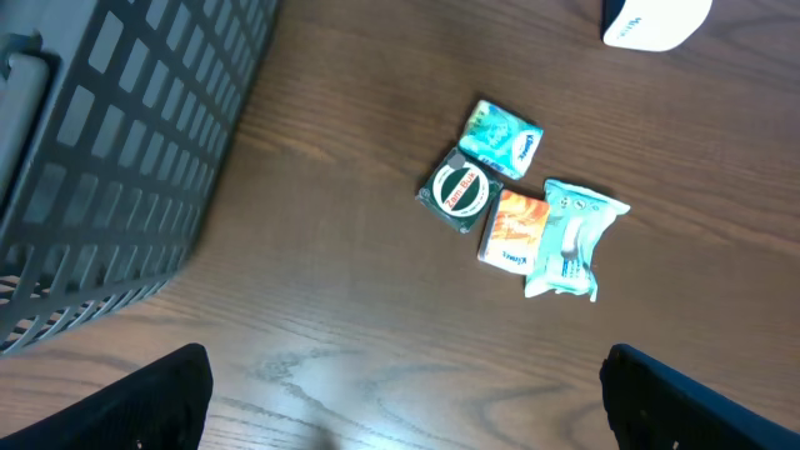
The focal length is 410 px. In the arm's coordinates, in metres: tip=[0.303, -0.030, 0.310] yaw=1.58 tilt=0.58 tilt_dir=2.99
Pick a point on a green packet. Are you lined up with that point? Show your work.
Green packet: at (459, 191)
Where the gripper would land: (369, 293)
Gap right in the image ≈ 0.087 m
Gap up in the image ≈ 0.101 m
Image right, in the arm's axes = (cos(yaw), sin(yaw)) = (cos(1.58), sin(1.58)) = (-0.009, 1.000)
Image up, in the arm's axes = (-sin(yaw), cos(yaw)) = (-1.000, -0.009)
Move = gap right × image right + gap up × image up = 0.087 × (-0.009, 1.000) + 0.101 × (-1.000, -0.009) = (-0.102, 0.086) m
Target = tip + move = (0.303, -0.030) + (-0.102, 0.086) = (0.201, 0.056) m
Length of the move = √((-0.102)² + 0.086²) = 0.133 m
Lined up (within 0.02 m)? 0.133 ≥ 0.02, so no
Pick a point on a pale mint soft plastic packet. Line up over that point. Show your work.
Pale mint soft plastic packet: at (584, 211)
Where the gripper would land: (369, 293)
Gap right in the image ≈ 0.210 m
Gap up in the image ≈ 0.081 m
Image right, in the arm's axes = (cos(yaw), sin(yaw)) = (cos(1.58), sin(1.58)) = (-0.009, 1.000)
Image up, in the arm's axes = (-sin(yaw), cos(yaw)) = (-1.000, -0.009)
Move = gap right × image right + gap up × image up = 0.210 × (-0.009, 1.000) + 0.081 × (-1.000, -0.009) = (-0.083, 0.209) m
Target = tip + move = (0.303, -0.030) + (-0.083, 0.209) = (0.220, 0.179) m
Length of the move = √((-0.083)² + 0.209²) = 0.225 m
Already lined up (within 0.02 m)? 0.225 ≥ 0.02, so no
